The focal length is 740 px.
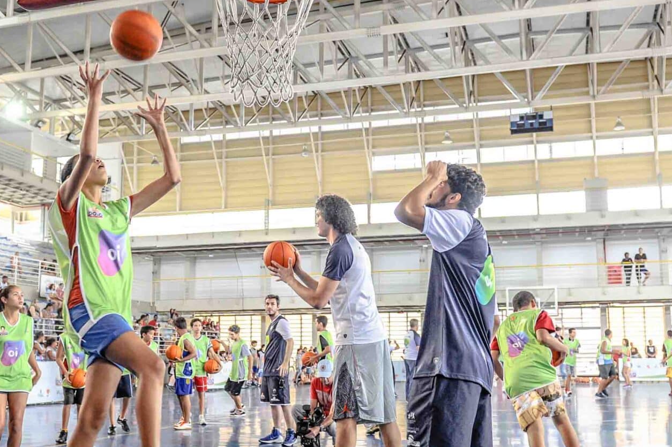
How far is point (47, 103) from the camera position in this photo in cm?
2935

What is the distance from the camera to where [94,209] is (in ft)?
12.4

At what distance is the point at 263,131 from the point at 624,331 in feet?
58.6

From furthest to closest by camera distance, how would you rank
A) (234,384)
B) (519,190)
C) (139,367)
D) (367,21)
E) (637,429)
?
1. (519,190)
2. (367,21)
3. (234,384)
4. (637,429)
5. (139,367)

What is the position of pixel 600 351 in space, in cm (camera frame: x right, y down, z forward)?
(759, 369, 2113)

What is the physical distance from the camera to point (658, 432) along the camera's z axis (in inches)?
429

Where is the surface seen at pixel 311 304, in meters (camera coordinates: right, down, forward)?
(-0.16, 0.52, 4.73)

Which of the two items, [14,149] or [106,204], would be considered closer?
[106,204]

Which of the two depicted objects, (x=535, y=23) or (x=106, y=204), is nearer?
(x=106, y=204)

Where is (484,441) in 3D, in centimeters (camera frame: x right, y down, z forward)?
(74, 109, 366)

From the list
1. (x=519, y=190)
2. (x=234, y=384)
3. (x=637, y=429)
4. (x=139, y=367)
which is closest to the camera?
(x=139, y=367)

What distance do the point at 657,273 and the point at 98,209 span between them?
30.1 m

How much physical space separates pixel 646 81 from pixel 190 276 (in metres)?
21.4

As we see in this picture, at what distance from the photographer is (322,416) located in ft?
29.5

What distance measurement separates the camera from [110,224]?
383 centimetres

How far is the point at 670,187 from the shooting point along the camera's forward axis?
30.0 meters

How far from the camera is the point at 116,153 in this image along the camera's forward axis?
111 ft

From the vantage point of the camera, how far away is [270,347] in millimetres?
9871

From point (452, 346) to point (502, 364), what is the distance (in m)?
3.51

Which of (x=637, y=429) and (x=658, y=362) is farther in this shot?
(x=658, y=362)

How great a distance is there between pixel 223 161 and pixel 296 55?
783cm

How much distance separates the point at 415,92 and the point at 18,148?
1604 cm

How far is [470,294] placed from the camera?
12.4 ft
